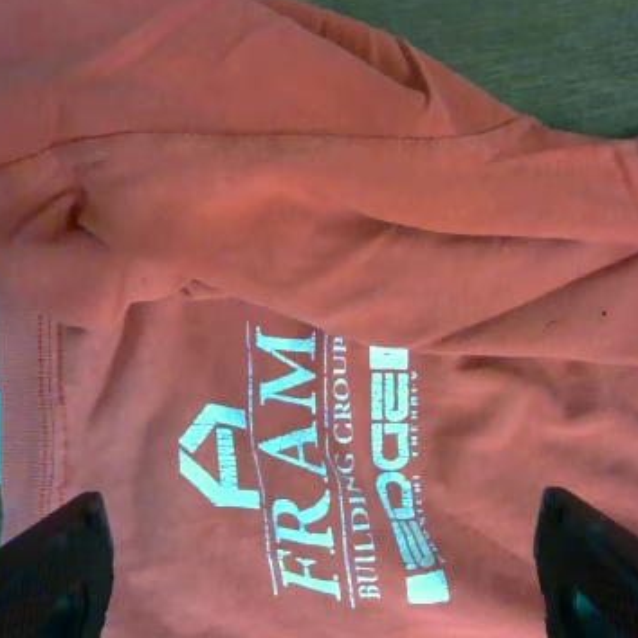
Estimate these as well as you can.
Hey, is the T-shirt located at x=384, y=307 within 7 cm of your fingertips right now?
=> no
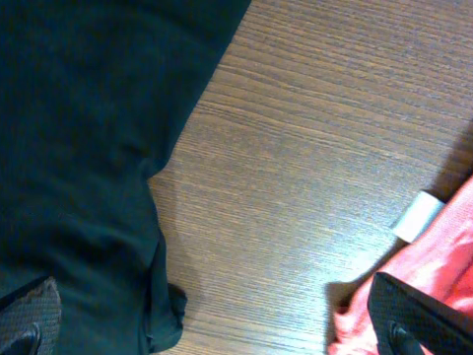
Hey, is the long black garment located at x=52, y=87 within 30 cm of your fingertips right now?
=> yes
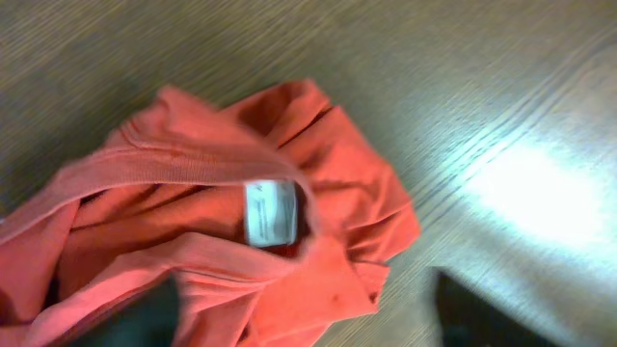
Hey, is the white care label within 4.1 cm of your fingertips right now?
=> no
